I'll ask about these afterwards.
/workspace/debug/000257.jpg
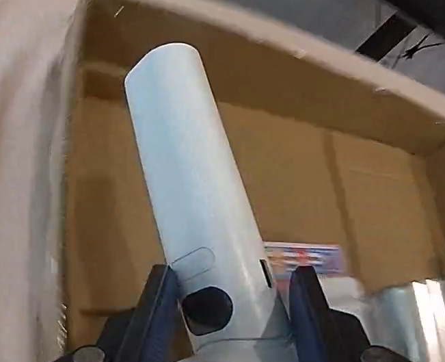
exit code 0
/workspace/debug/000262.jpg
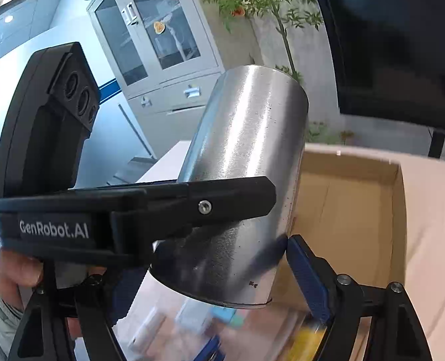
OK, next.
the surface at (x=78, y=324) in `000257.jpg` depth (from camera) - 16.9cm
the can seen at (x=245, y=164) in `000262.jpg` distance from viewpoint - 11.0cm
